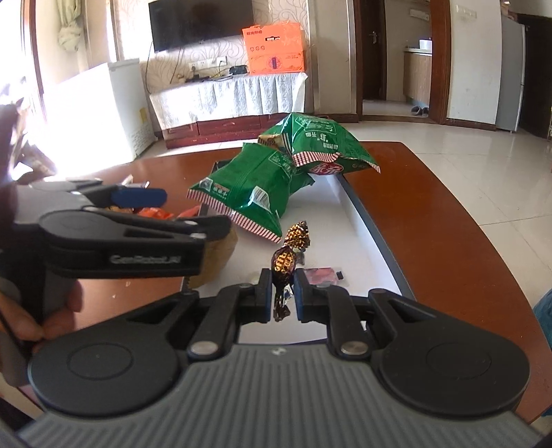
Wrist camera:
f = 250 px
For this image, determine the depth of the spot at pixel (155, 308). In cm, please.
Approximately 7 cm.

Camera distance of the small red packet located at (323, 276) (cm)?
It's roughly 23 cm from the lens.

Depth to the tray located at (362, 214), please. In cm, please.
The camera is 25 cm from the tray located at (362, 214).

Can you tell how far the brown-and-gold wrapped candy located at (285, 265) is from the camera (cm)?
About 13 cm from the camera.

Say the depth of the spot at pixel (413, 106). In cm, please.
About 285 cm.

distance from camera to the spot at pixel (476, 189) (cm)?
The camera is 115 cm from the spot at pixel (476, 189).

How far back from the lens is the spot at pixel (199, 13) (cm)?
It's 159 cm away.

